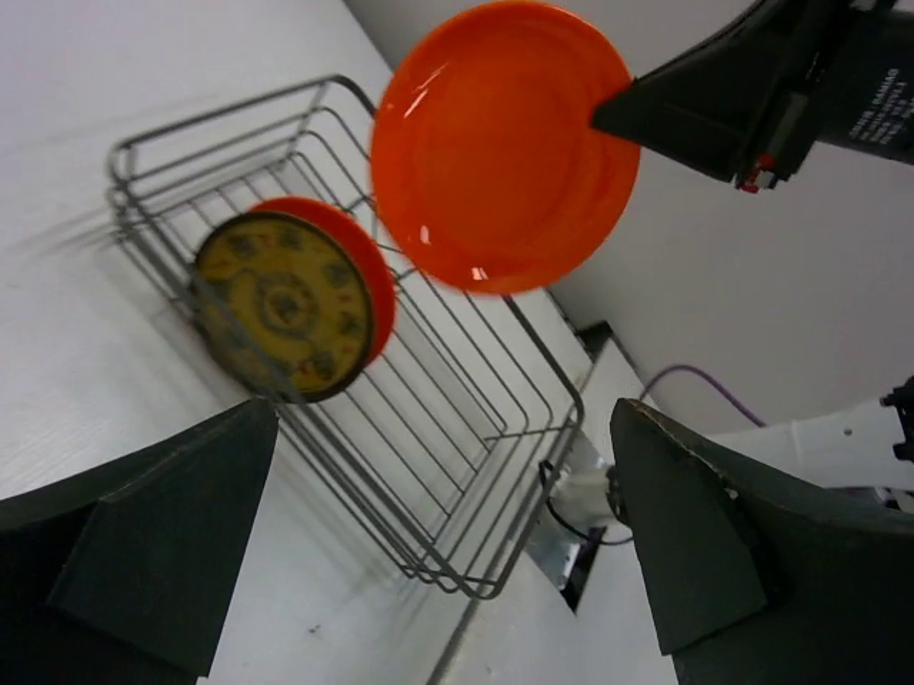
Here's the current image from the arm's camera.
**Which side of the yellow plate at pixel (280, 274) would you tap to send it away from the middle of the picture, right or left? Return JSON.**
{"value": "right"}

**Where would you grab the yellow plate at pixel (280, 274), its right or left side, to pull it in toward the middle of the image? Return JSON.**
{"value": "right"}

